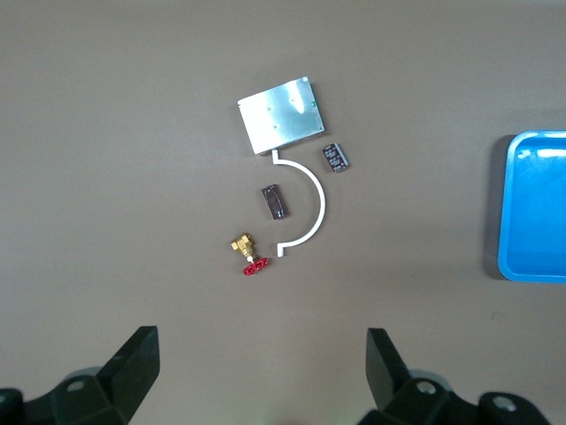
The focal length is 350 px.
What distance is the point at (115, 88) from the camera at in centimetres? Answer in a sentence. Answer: I'd say 67.8 cm.
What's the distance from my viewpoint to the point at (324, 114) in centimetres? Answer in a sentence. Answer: It's roughly 65.0 cm from the lens.
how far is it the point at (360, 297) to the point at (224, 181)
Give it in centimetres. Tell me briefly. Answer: About 34.3 cm apart.
